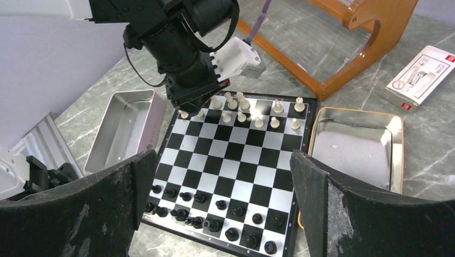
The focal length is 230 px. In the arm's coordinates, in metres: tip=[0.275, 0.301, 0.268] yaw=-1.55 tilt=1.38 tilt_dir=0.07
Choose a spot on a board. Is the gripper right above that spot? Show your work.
Board: at (223, 163)
Spot straight below the gripper: (270, 213)
Offset right in the picture: about -0.076 m
Offset up in the picture: about 0.087 m
Picture right, in the arm's axes = (cos(yaw), sin(yaw)) = (cos(-1.55), sin(-1.55)) = (0.021, -1.000)
Picture up, in the arm's axes = (-sin(yaw), cos(yaw)) = (1.000, 0.021)
Move = offset right * picture right + offset up * picture up = -0.076 * (0.021, -1.000) + 0.087 * (1.000, 0.021) = (0.085, 0.078) m
Target = tip + move = (0.275, 0.301) + (0.085, 0.078) = (0.360, 0.379) m
Distance to move = sqrt(0.085^2 + 0.078^2) = 0.115 m
Lined up (within 0.02 m)? 0.115 >= 0.02, so no
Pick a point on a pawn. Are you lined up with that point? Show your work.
Pawn: at (273, 121)
Spot straight below the gripper: (270, 213)
Offset right in the picture: about 0.019 m
Offset up in the picture: about 0.150 m
Picture right, in the arm's axes = (cos(yaw), sin(yaw)) = (cos(-1.55), sin(-1.55)) = (0.021, -1.000)
Picture up, in the arm's axes = (-sin(yaw), cos(yaw)) = (1.000, 0.021)
Move = offset right * picture right + offset up * picture up = 0.019 * (0.021, -1.000) + 0.150 * (1.000, 0.021) = (0.150, -0.016) m
Target = tip + move = (0.275, 0.301) + (0.150, -0.016) = (0.425, 0.285) m
Distance to move = sqrt(0.150^2 + (-0.016)^2) = 0.151 m
Lined up (within 0.02 m)? 0.151 >= 0.02, so no
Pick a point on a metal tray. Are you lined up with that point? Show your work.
Metal tray: at (128, 130)
Spot straight below the gripper: (270, 213)
Offset right in the picture: about -0.311 m
Offset up in the picture: about 0.192 m
Picture right, in the arm's axes = (cos(yaw), sin(yaw)) = (cos(-1.55), sin(-1.55)) = (0.021, -1.000)
Picture up, in the arm's axes = (-sin(yaw), cos(yaw)) = (1.000, 0.021)
Move = offset right * picture right + offset up * picture up = -0.311 * (0.021, -1.000) + 0.192 * (1.000, 0.021) = (0.185, 0.315) m
Target = tip + move = (0.275, 0.301) + (0.185, 0.315) = (0.460, 0.616) m
Distance to move = sqrt(0.185^2 + 0.315^2) = 0.365 m
Lined up (within 0.02 m)? 0.365 >= 0.02, so no
